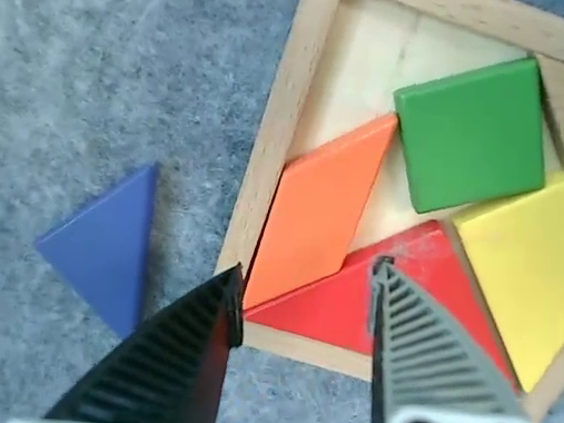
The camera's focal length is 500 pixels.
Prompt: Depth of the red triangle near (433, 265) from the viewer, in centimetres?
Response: Looks like 14.9 centimetres.

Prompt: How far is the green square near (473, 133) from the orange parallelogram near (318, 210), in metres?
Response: Close to 0.046 metres.

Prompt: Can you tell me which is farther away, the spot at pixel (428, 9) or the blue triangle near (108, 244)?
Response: Probably the blue triangle near (108, 244).

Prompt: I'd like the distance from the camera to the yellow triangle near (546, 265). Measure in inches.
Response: Maybe 5.8 inches.

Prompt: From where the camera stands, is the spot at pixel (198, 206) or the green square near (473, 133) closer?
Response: The green square near (473, 133) is closer.

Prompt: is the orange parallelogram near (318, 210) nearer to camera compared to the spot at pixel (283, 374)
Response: yes

